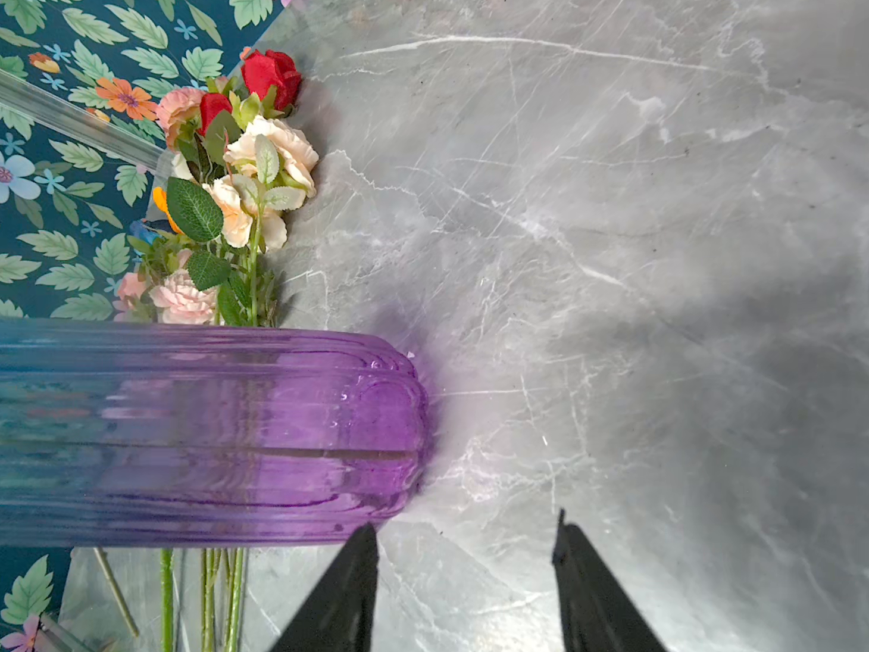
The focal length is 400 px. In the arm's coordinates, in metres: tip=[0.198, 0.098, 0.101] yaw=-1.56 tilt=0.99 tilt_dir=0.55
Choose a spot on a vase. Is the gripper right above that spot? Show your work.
Vase: at (307, 411)
Going straight down, the gripper lands at: (599, 510)
Gap right in the picture ≈ -0.109 m
Gap up in the picture ≈ 0.039 m
Picture right, in the arm's axes = (cos(yaw), sin(yaw)) = (cos(-1.56), sin(-1.56)) = (0.011, -1.000)
Picture up, in the arm's axes = (-sin(yaw), cos(yaw)) = (1.000, 0.011)
Move = gap right × picture right + gap up × picture up = -0.109 × (0.011, -1.000) + 0.039 × (1.000, 0.011) = (0.038, 0.109) m
Goal = tip + move = (0.198, 0.098) + (0.038, 0.109) = (0.236, 0.207) m
Distance to move = √(0.038² + 0.109²) = 0.115 m
Lined up (within 0.02 m)? 0.115 ≥ 0.02, so no
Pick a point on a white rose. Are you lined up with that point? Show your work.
White rose: at (295, 148)
Going straight down, the gripper lands at: (599, 510)
Gap right in the picture ≈ -0.215 m
Gap up in the picture ≈ 0.258 m
Picture right, in the arm's axes = (cos(yaw), sin(yaw)) = (cos(-1.56), sin(-1.56)) = (0.011, -1.000)
Picture up, in the arm's axes = (-sin(yaw), cos(yaw)) = (1.000, 0.011)
Move = gap right × picture right + gap up × picture up = -0.215 × (0.011, -1.000) + 0.258 × (1.000, 0.011) = (0.256, 0.218) m
Goal = tip + move = (0.198, 0.098) + (0.256, 0.218) = (0.454, 0.316) m
Distance to move = √(0.256² + 0.218²) = 0.336 m
Lined up (within 0.02 m)? 0.336 ≥ 0.02, so no
